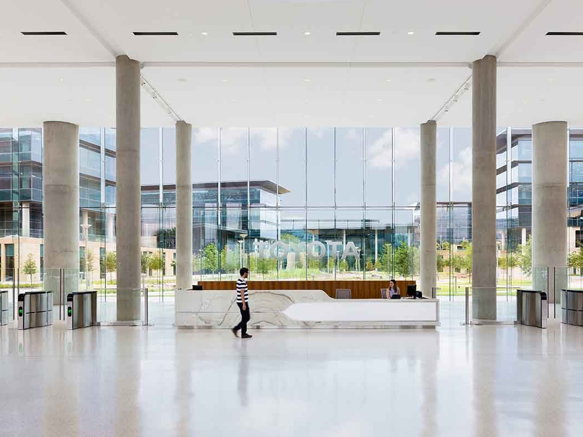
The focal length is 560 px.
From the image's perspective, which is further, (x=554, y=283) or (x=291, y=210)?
(x=291, y=210)

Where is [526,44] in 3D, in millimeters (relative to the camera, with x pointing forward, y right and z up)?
(14666, 6239, 4613)

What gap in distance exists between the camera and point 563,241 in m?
22.5

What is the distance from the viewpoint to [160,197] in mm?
28866

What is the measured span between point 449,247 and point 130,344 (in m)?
20.5

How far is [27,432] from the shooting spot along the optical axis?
5.64 m

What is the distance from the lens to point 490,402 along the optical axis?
6628mm

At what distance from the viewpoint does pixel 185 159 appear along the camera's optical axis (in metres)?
24.8

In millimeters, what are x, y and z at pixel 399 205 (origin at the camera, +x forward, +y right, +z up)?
(27987, 5446, 666)

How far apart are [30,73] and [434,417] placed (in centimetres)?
1596

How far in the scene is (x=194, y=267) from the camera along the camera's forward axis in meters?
27.9

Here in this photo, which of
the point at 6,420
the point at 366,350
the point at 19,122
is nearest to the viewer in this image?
the point at 6,420

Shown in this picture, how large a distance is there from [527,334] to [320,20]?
29.4 ft

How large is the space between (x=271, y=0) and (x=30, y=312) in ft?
33.0

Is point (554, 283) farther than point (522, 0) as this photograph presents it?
Yes

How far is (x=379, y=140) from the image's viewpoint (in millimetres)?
28296

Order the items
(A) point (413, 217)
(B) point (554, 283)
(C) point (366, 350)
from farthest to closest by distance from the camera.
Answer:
(A) point (413, 217)
(B) point (554, 283)
(C) point (366, 350)

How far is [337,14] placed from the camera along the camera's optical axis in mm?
13150

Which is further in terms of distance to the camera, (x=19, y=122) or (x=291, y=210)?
(x=291, y=210)

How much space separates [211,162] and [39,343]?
1754 centimetres

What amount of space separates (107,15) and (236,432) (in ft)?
36.0

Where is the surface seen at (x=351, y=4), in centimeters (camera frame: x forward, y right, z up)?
(1250, 135, 481)

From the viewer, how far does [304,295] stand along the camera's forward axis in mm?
14136
